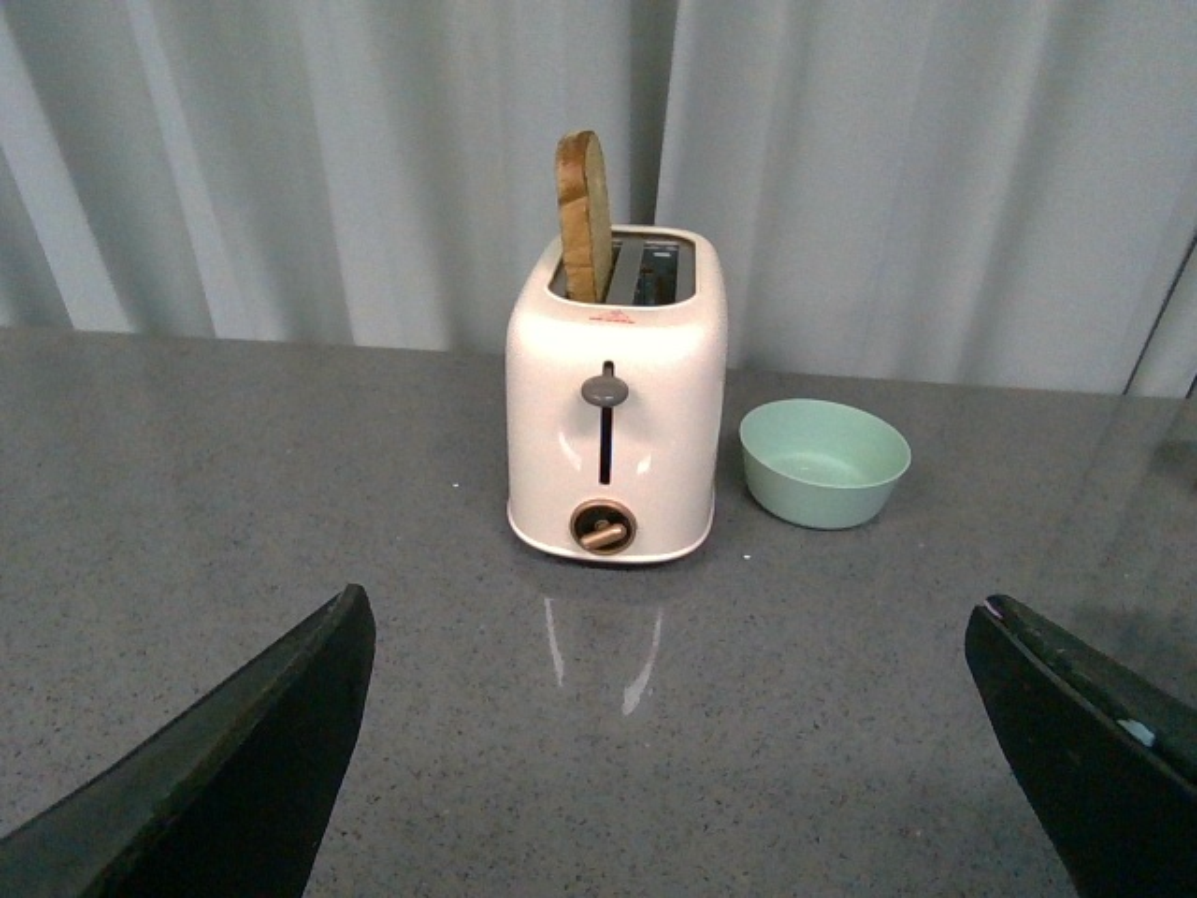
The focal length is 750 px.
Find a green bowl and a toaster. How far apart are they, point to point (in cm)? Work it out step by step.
Green bowl: at (825, 463), depth ≈ 58.7 cm
Toaster: at (618, 378), depth ≈ 38.7 cm
Gap across the image ≈ 17.4 cm
Depth gap = 58.7 - 38.7 = 20.0 cm
Total distance = √(gap across the image² + depth gap²) = √(17.4² + 20.0²) = 26.5 cm
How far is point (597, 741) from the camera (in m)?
0.368
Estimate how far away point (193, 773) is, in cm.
6.6
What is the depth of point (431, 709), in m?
0.382
